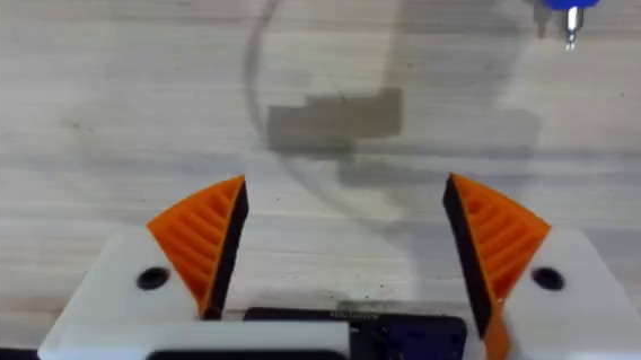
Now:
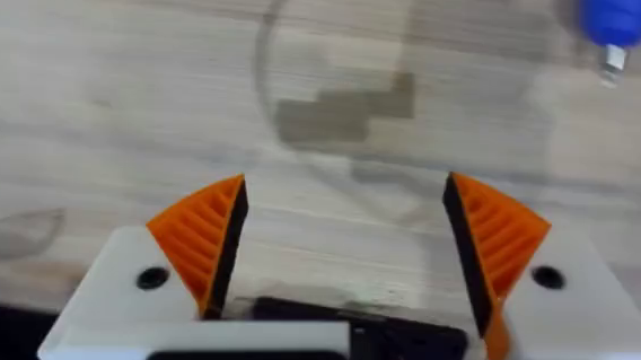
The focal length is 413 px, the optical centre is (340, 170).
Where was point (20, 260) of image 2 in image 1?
[0, 294]
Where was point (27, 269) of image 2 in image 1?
[8, 303]
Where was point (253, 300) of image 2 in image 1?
[243, 311]
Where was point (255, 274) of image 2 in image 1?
[242, 284]
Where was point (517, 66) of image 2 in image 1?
[481, 41]
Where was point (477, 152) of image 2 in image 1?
[453, 133]
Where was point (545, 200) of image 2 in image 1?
[530, 173]
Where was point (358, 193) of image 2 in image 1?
[338, 188]
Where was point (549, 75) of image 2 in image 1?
[514, 47]
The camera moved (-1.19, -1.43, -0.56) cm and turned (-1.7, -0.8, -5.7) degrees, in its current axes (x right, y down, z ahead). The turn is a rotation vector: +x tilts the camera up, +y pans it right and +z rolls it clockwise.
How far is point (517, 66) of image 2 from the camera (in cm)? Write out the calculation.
Same point in image 1: (481, 41)
Lens distortion: small
Without the rotation = (481, 41) rotated by (1.7, 0.8, 5.7) degrees = (502, 42)
Parallax in y = 42 − 66 = -24 px
Pixels from centre = 42 − 170 = -128 px
Depth = (focal length × move down − pixels from centre × move ahead) ÷ parallax = (413 × (-1.43) − (-128) × (-0.56)) ÷ (-24) = (-590.59 − 71.68) ÷ (-24) = -662.27 ÷ (-24) = 27.6 cm
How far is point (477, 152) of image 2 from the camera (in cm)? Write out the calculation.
Same point in image 1: (453, 133)
Lens distortion: small
Without the rotation = (453, 133) rotated by (1.7, 0.8, 5.7) degrees = (463, 132)
Parallax in y = 132 − 152 = -20 px
Pixels from centre = 132 − 170 = -38 px
Depth = (focal length × move down − pixels from centre × move ahead) ÷ parallax = (413 × (-1.43) − (-38) × (-0.56)) ÷ (-20) = (-590.59 − 21.28) ÷ (-20) = -611.87 ÷ (-20) = 30.6 cm
